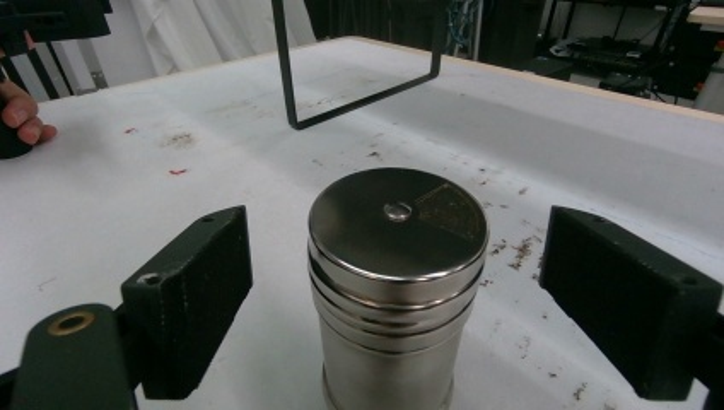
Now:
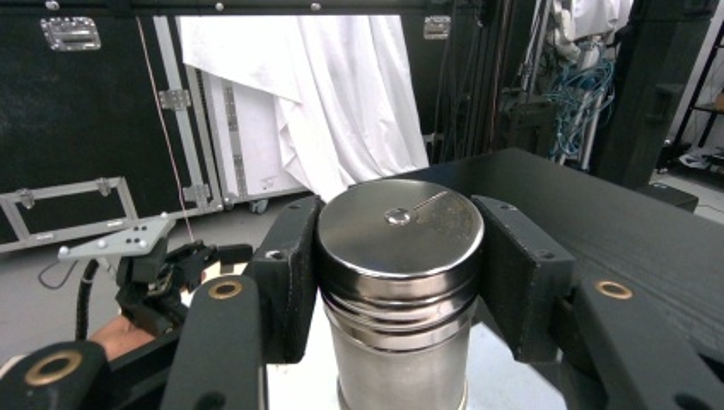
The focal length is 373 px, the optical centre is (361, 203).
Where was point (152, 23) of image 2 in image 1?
out of view
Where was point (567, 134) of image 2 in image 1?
[458, 24]
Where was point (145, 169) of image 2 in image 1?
out of view
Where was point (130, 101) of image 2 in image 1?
out of view
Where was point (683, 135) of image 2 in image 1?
[551, 29]
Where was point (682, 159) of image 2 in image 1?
[551, 50]
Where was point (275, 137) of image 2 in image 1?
[143, 45]
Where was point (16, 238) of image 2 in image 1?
out of view
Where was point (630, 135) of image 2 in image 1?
[512, 22]
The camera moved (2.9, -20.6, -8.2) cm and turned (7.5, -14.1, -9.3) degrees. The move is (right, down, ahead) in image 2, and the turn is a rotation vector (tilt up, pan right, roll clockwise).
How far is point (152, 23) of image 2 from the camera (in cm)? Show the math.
Same point in image 1: out of view, so can't triangulate
Depth ≈ 144.7 cm
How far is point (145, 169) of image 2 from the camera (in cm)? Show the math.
Same point in image 1: out of view, so can't triangulate
Depth ≈ 167.0 cm
